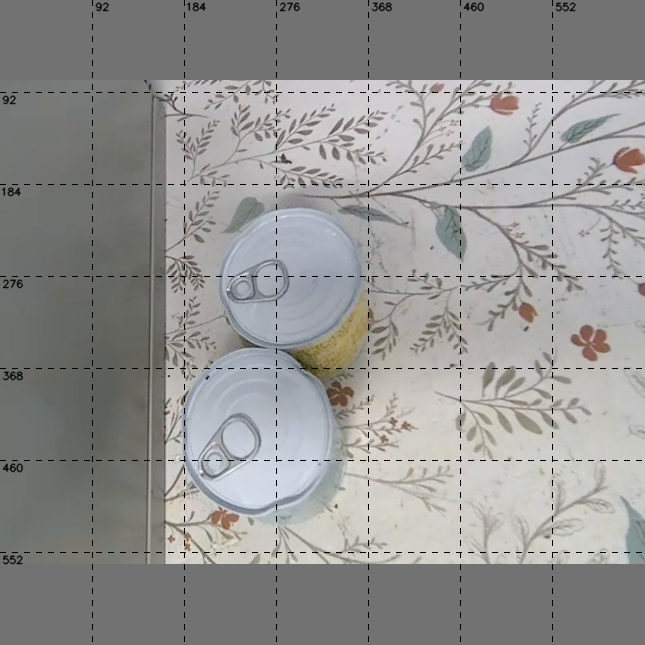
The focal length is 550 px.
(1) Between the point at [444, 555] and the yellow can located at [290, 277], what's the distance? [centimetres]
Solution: 14.9 cm
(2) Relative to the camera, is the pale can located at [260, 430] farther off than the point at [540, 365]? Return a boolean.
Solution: False
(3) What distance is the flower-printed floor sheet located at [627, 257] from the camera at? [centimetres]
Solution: 33.5 cm
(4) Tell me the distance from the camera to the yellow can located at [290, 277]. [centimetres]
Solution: 28.9 cm
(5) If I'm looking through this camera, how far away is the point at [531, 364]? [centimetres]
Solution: 32.1 cm
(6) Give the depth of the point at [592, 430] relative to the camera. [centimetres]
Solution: 30.7 cm
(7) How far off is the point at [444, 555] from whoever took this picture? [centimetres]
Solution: 29.4 cm
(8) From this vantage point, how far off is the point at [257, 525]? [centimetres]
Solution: 30.7 cm
